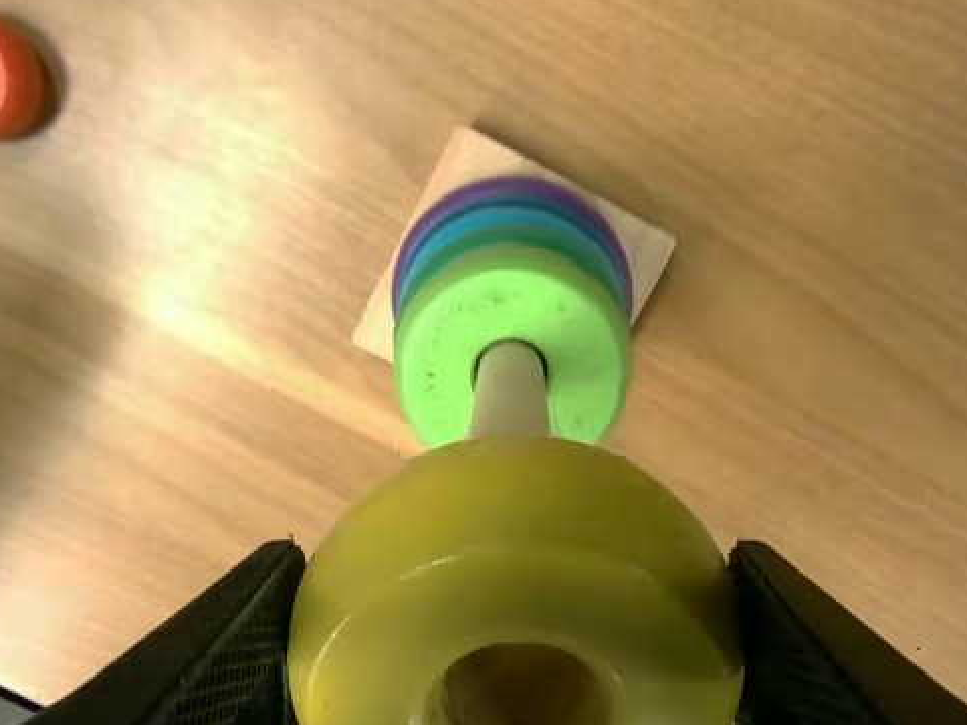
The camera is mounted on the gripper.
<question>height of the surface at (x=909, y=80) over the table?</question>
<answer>It's 0.0 cm up.</answer>
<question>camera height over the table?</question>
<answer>The camera is at 28.2 cm.</answer>
